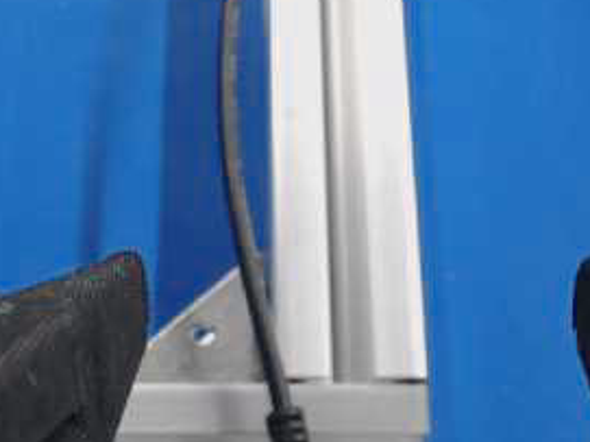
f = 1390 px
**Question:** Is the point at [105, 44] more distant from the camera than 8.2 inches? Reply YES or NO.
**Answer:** YES.

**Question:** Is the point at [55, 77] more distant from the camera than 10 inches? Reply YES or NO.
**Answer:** YES.

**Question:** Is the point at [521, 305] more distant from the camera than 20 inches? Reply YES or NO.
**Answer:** NO.

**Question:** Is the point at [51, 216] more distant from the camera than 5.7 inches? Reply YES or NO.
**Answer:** YES.

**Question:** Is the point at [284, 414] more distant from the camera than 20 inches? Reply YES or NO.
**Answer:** NO.

